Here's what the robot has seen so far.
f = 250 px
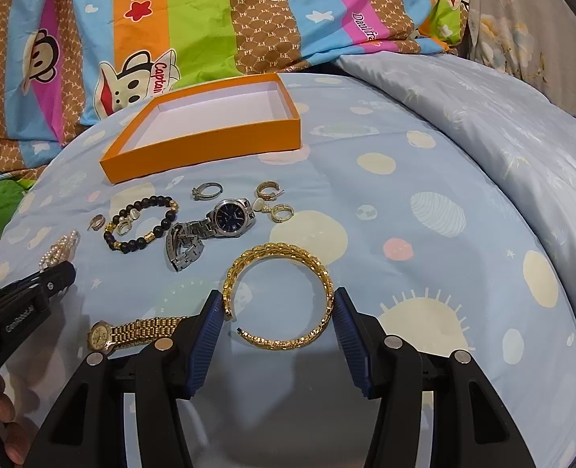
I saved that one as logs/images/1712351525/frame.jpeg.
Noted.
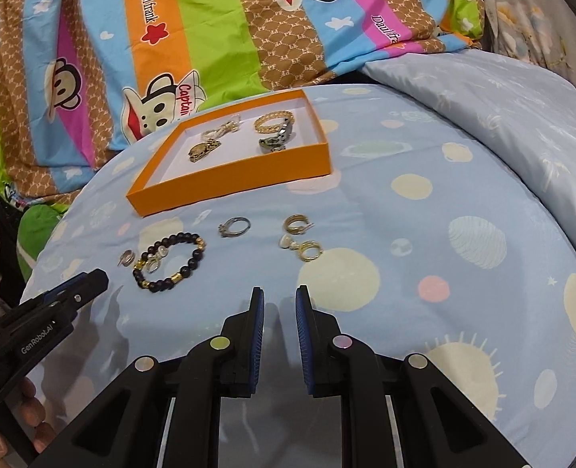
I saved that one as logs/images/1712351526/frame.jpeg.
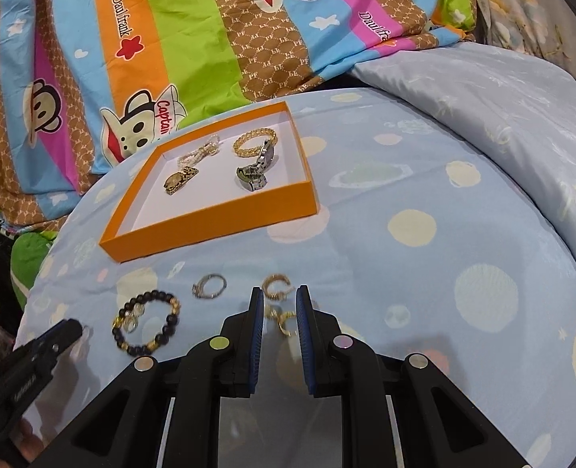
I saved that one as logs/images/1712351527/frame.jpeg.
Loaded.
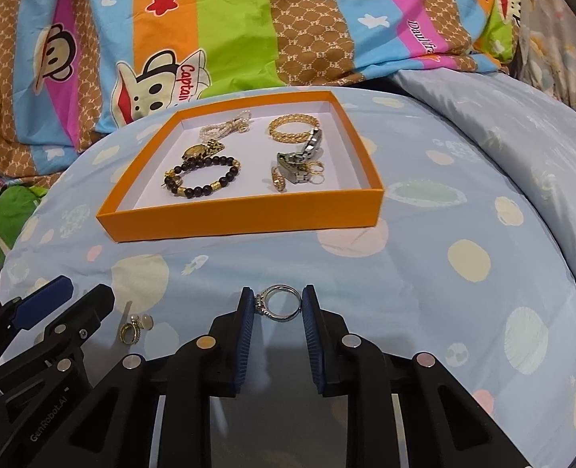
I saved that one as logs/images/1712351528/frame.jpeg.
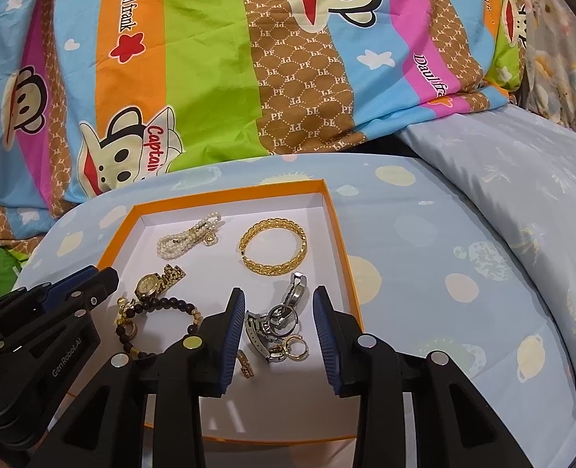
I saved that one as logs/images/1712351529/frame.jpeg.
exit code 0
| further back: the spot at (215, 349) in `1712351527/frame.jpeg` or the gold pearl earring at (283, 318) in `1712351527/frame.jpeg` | gold pearl earring at (283, 318) in `1712351527/frame.jpeg` |
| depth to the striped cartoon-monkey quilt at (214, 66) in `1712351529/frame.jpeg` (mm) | 310 |
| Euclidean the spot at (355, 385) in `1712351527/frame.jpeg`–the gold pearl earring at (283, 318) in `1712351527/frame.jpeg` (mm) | 85 |
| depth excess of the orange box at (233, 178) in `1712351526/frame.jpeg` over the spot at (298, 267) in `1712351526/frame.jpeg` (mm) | 57 |
